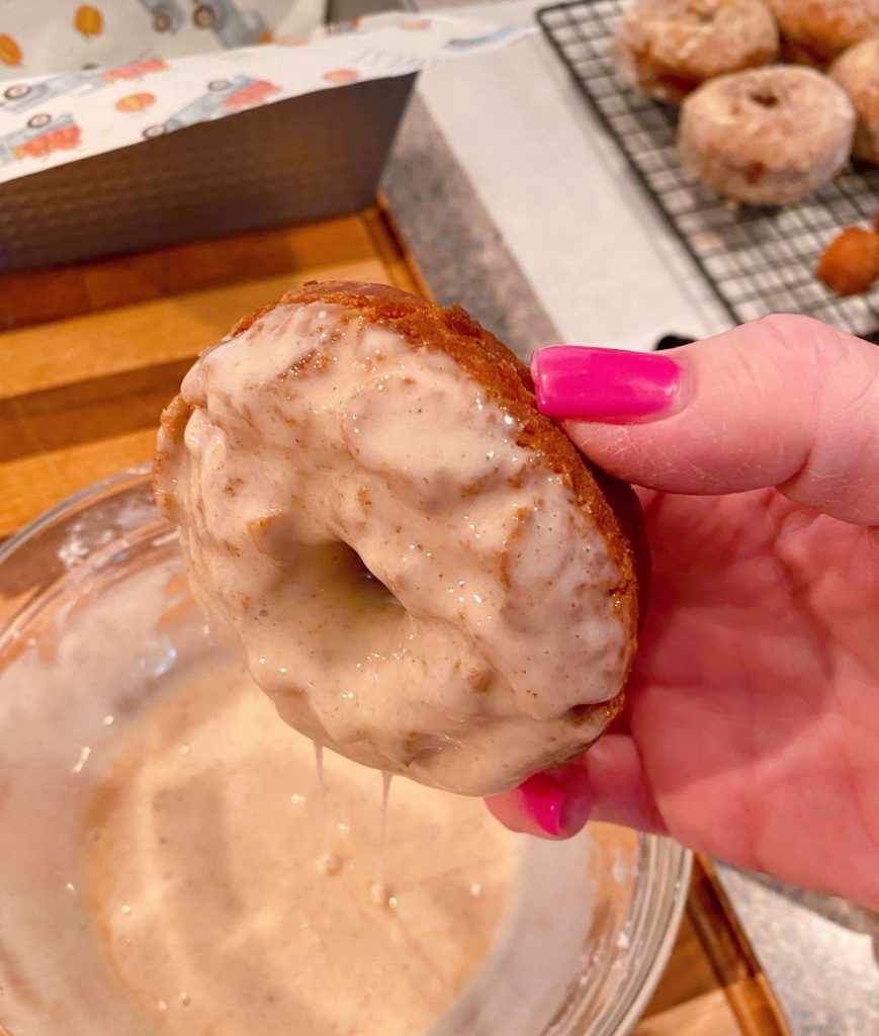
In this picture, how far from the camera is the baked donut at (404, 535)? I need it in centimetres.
I'd estimate 22.2 cm.
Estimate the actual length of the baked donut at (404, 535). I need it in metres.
Somewhere around 0.076 m.
